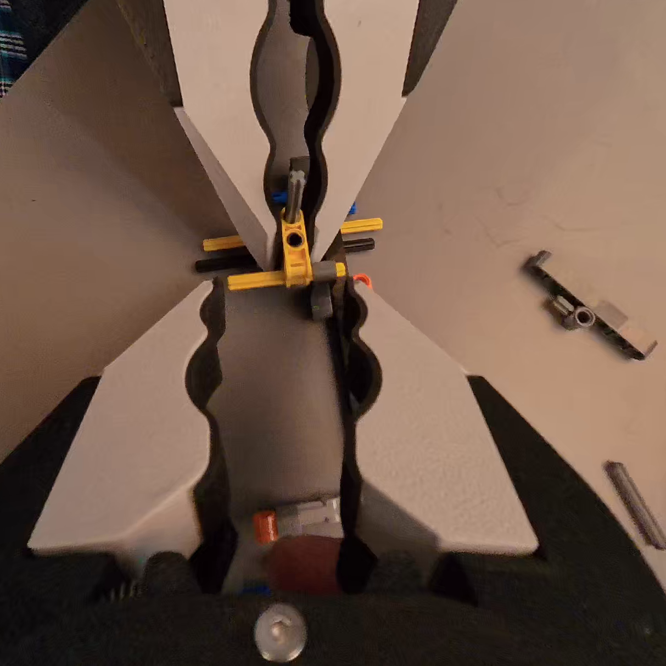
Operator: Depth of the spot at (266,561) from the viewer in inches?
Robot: 6.4
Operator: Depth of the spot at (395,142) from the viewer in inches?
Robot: 7.7
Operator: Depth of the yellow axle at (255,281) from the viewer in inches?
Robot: 5.9
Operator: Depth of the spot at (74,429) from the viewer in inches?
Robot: 3.0
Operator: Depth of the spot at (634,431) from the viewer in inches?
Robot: 7.3
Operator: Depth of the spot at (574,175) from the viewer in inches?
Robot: 7.9
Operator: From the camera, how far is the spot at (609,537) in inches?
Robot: 2.7
